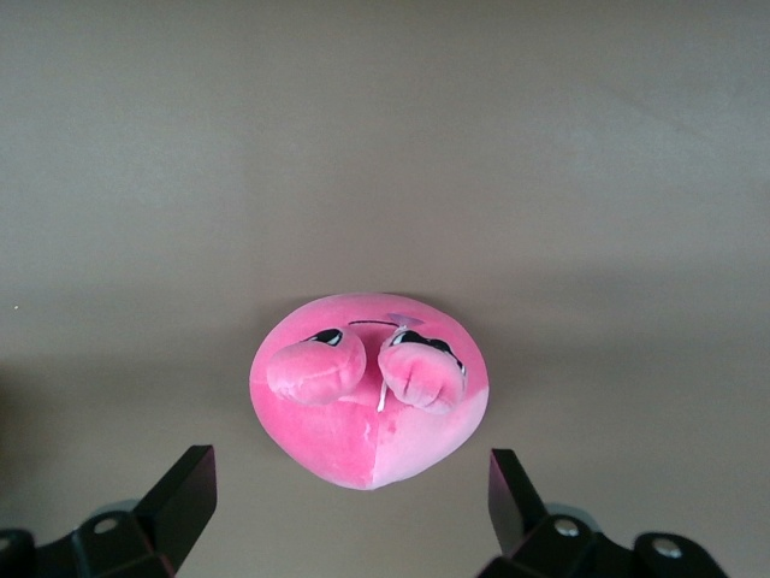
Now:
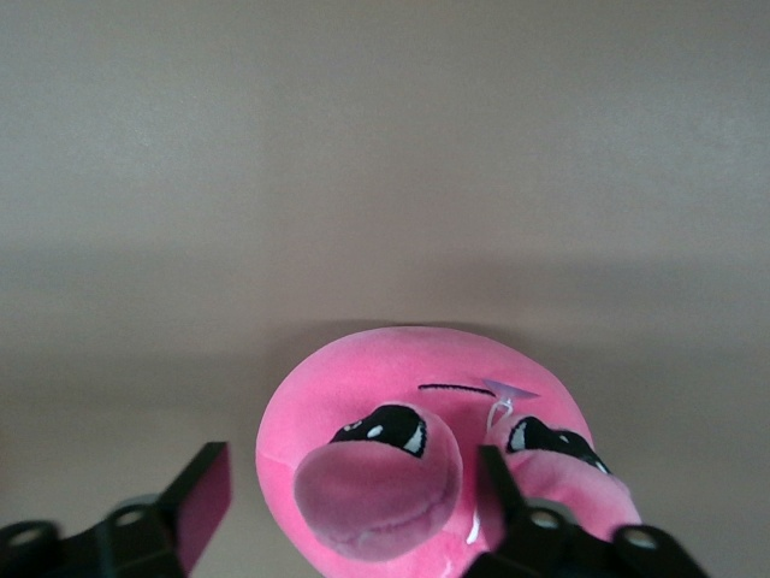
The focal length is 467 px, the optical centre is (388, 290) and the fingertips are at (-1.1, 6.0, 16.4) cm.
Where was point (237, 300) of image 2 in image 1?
[231, 286]
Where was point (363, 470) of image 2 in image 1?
[300, 350]
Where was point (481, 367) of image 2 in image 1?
[391, 310]
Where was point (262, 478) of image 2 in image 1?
[257, 401]
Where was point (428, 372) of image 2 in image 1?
[356, 314]
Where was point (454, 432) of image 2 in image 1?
[364, 343]
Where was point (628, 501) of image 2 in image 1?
[455, 370]
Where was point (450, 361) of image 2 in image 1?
[371, 307]
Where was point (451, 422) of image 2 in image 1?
[365, 340]
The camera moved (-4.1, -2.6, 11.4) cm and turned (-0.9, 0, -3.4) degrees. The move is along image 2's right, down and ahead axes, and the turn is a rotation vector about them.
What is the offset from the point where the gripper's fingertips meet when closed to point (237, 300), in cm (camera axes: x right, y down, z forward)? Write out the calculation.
Match in image 1: (231, 286)
Lens distortion: small
With the camera's turn undone = (231, 286) rotated by (0.9, 0, 3.4) degrees = (232, 269)
Parallax in y = 269 - 300 = -31 px
Pixels from centre = 269 - 290 = -21 px
Depth = (focal length * move down - pixels from centre * move ahead) / parallax = (467 * (-2.6) - (-21) * 11.4) / (-31) = (-1214.2 - (-239.4)) / (-31) = -974.8 / (-31) = 31.4 cm
Right of the camera = (x - centre x) * depth / focal length = (237 - 388) * 31.4 / 467 = -10.2 cm
Down from the camera = (y - centre y) * depth / focal length = (300 - 290) * 31.4 / 467 = 0.7 cm
From the fingertips = (right, down, depth) - fingertips = (-10.2, 0.7, 31.4) - (-1.1, 6.0, 16.4) = (-9.1, -5.3, 15.0) cm
If I closed now, would that point be between the fingertips? no
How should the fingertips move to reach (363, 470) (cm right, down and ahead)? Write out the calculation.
Match in image 1: (300, 350)
Lens distortion: small
With the camera's turn undone = (300, 350) rotated by (0.9, 0, 3.4) degrees = (297, 337)
Parallax in y = 337 - 470 = -133 px
Pixels from centre = 337 - 290 = 47 px
Depth = (focal length * move down - pixels from centre * move ahead) / parallax = (467 * (-2.6) - 47 * 11.4) / (-133) = (-1214.2 - 535.8) / (-133) = -1750 / (-133) = 13.2 cm
Right of the camera = (x - centre x) * depth / focal length = (363 - 388) * 13.2 / 467 = -0.7 cm
Down from the camera = (y - centre y) * depth / focal length = (470 - 290) * 13.2 / 467 = 5.1 cm
From the fingertips = (right, down, depth) - fingertips = (-0.7, 5.1, 13.2) - (-1.1, 6.0, 16.4) = (0.4, -0.9, -3.2) cm
If I closed now, would that point be between the fingertips? maybe
